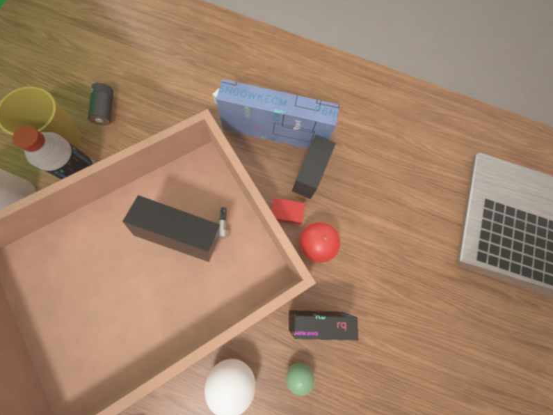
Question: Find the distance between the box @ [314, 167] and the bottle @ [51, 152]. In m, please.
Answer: 0.364 m

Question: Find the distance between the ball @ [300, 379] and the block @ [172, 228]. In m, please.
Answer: 0.263 m

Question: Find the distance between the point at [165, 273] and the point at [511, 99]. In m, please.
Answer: 2.166 m

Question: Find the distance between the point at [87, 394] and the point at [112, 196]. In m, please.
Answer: 0.285 m

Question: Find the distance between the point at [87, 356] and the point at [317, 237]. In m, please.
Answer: 0.368 m

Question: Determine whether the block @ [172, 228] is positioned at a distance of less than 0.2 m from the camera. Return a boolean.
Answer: false

